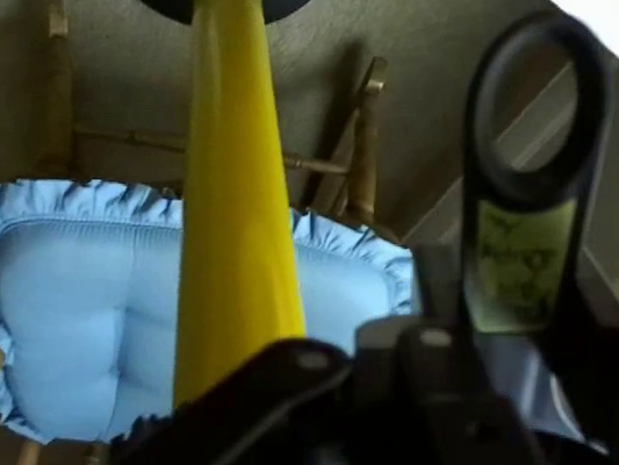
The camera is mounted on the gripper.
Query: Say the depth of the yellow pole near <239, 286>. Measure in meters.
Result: 0.40 m
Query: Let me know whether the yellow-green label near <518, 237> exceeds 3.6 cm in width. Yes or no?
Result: No
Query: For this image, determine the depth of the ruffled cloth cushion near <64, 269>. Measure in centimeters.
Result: 86 cm
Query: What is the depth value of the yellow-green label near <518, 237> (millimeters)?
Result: 144 mm
